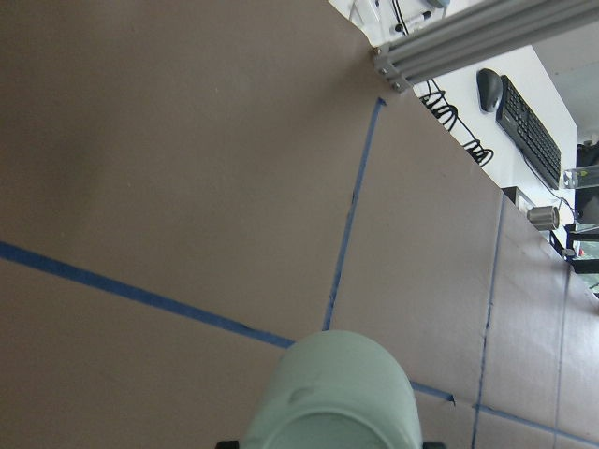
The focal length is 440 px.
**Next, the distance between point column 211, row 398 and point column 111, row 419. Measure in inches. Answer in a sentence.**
My estimate is 3.3in.

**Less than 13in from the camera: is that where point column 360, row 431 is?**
yes

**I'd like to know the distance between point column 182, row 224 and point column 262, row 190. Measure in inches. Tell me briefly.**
About 3.7in, straight-line.

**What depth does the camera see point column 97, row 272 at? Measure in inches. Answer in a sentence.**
Point column 97, row 272 sits about 12.6in away.

